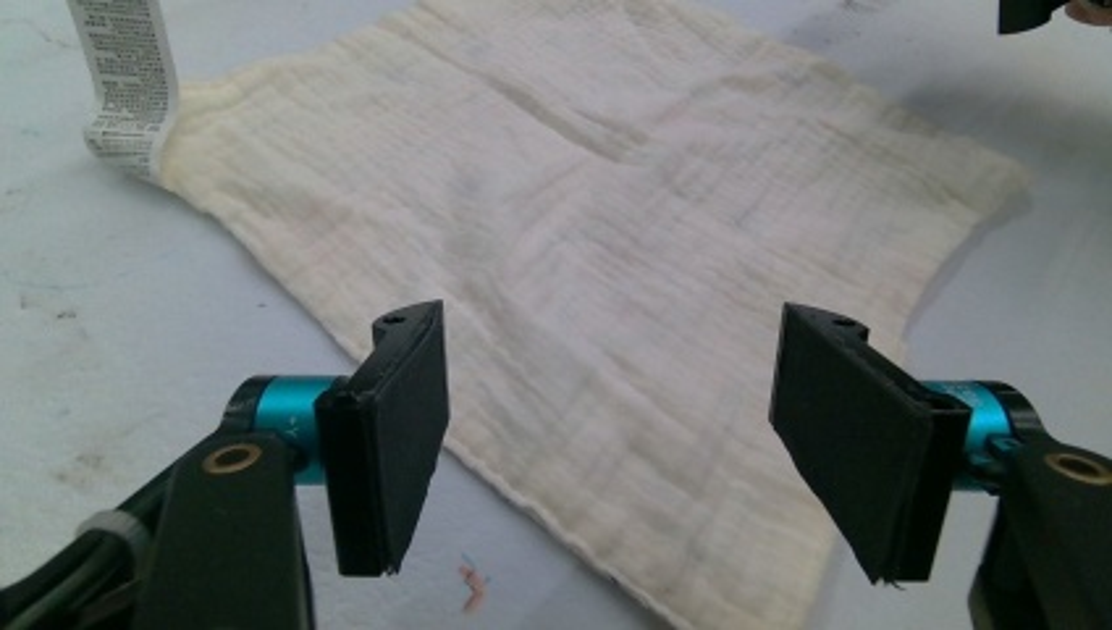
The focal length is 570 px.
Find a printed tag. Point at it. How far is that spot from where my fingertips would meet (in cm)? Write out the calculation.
Where the fingertips would meet: pixel (604, 352), depth ≈ 11.4 cm
Printed tag: pixel (127, 82), depth ≈ 20.3 cm
Forward = object depth - fingertip depth = 20.3 - 11.4 = 8.9 cm
Right of the fingertips ≈ -16.4 cm
Down from the fingertips ≈ -9.1 cm
Straight-line distance = sqrt(forward^2 + right^2 + down^2) = sqrt(8.9^2 + (-16.4)^2 + (-9.1)^2) = 20.8 cm
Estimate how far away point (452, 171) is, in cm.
23.3
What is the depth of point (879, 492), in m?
0.07
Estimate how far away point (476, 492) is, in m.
0.16
